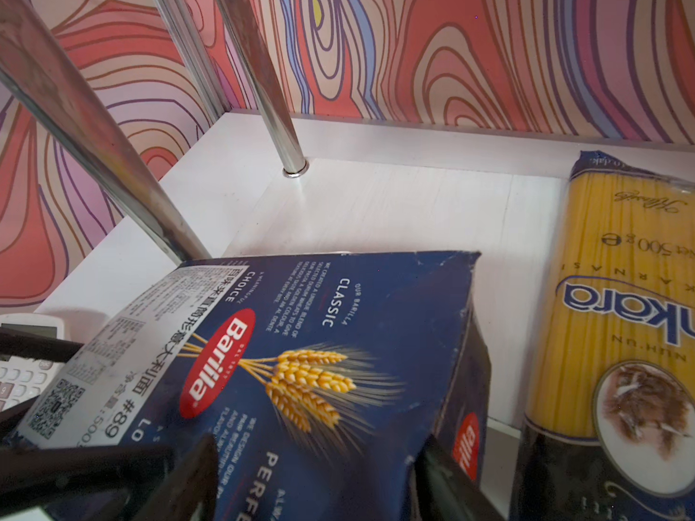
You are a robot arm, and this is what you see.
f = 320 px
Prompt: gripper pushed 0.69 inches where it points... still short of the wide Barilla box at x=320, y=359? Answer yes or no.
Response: yes

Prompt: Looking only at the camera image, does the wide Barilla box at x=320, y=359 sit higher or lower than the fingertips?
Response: higher

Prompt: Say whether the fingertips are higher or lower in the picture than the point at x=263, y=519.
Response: higher

